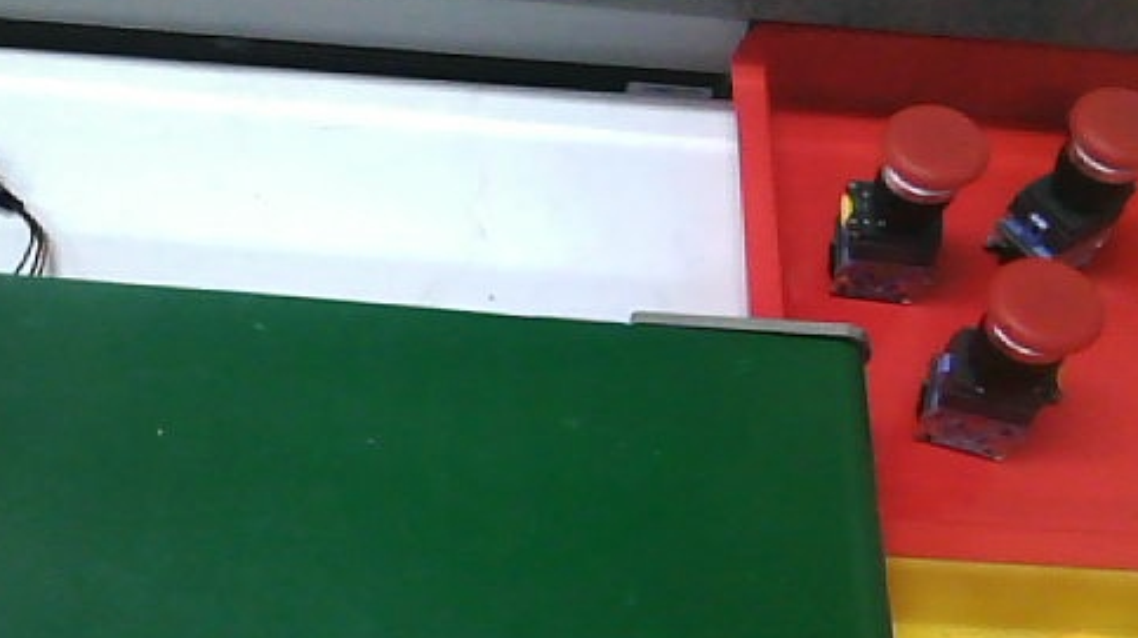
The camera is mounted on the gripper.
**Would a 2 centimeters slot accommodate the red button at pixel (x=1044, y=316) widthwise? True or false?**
False.

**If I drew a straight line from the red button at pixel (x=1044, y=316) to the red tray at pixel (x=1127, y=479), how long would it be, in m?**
0.098 meters.

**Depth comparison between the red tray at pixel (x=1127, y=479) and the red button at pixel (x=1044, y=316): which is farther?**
The red tray.

